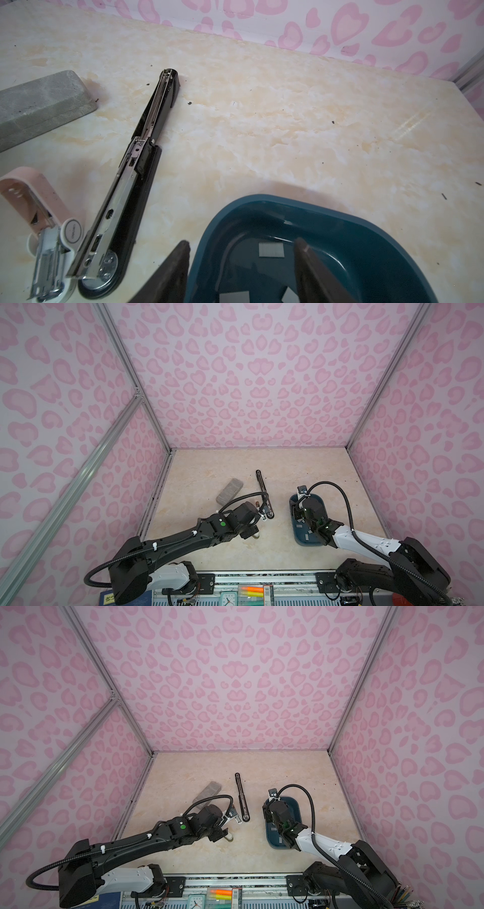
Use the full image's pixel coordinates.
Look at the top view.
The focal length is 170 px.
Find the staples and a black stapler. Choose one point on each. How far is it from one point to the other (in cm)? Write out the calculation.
Staples: pixel (271, 249), depth: about 17.7 cm
Black stapler: pixel (131, 180), depth: about 18.2 cm
Offset across the image: about 16.3 cm
Depth offset = 18.2 - 17.7 = 0.5 cm
Distance = sqrt(offset across the image^2 + depth offset^2) = sqrt(16.3^2 + 0.5^2) = 16.3 cm
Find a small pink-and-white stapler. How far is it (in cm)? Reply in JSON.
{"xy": [49, 222], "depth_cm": 15.8}
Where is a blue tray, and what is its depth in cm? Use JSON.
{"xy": [327, 212], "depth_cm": 13.9}
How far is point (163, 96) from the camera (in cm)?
25.3
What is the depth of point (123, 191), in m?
0.17
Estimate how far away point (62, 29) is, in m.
0.39
